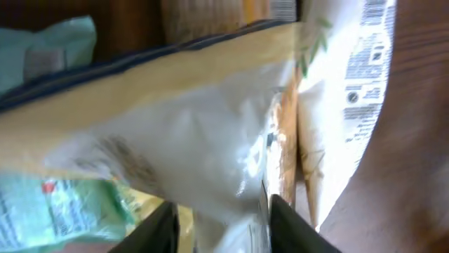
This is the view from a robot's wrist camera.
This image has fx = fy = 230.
**Question:** Judging by the photo, is the white packet at x=346, y=35 left of the gripper fingertips or right of them? Answer in JSON.
**Answer:** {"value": "right"}

**Question:** For the white packet at x=346, y=35 to end up at the pale green plastic packet at x=38, y=53, does it shift right or left? Answer in JSON.
**Answer:** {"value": "left"}

